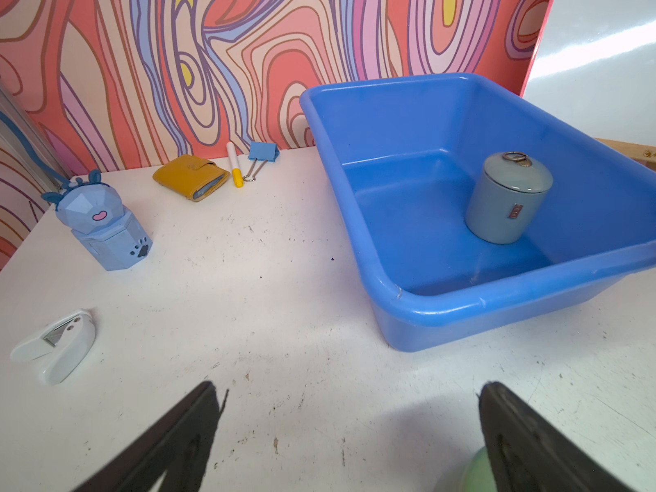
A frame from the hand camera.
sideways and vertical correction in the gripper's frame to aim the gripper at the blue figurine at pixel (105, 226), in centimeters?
It's 27.8 cm left and 3.9 cm down.
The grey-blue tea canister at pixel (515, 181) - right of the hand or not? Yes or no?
yes
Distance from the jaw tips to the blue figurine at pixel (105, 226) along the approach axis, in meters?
0.225 m forward.
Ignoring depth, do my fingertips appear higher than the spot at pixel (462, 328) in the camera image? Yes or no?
No.
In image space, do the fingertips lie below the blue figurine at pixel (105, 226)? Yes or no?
Yes.
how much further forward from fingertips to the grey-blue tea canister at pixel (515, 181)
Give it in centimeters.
Roughly 25.0 cm ahead of the tips.
